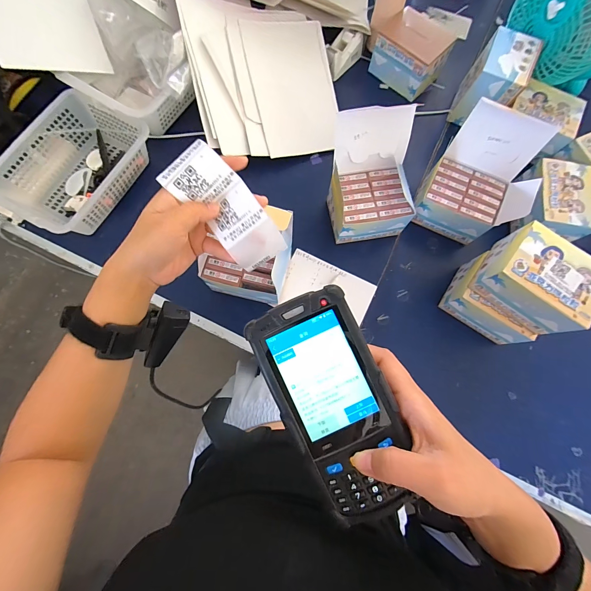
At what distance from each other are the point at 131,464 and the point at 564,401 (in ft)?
4.902

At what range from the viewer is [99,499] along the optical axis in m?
1.208

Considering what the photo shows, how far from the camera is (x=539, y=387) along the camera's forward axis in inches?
21.54

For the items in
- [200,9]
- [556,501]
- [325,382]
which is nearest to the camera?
[325,382]

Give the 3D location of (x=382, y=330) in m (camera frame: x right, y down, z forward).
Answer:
(0.171, 0.068, 0.574)

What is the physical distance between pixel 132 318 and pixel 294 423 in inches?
7.20

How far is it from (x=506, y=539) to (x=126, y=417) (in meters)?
1.423

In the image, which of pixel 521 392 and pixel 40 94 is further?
pixel 40 94

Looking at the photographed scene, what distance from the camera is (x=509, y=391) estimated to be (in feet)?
1.804

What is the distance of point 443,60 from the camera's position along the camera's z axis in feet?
2.162

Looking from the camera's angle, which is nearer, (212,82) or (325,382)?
(325,382)

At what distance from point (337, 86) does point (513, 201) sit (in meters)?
0.505

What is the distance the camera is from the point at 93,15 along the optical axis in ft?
1.928

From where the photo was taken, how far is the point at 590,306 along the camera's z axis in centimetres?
40.3

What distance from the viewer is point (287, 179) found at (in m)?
0.637

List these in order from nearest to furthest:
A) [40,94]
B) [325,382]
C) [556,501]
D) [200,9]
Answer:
[325,382] < [556,501] < [200,9] < [40,94]

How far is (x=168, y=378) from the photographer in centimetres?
118.5

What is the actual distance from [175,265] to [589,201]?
737mm

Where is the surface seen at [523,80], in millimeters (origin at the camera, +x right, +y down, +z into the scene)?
(433, -408, 554)

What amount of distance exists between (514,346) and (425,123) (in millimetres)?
548

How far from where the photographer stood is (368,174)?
555mm

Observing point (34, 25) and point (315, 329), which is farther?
point (34, 25)

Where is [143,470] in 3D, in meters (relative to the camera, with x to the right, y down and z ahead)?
(-0.657, 0.758, 1.262)
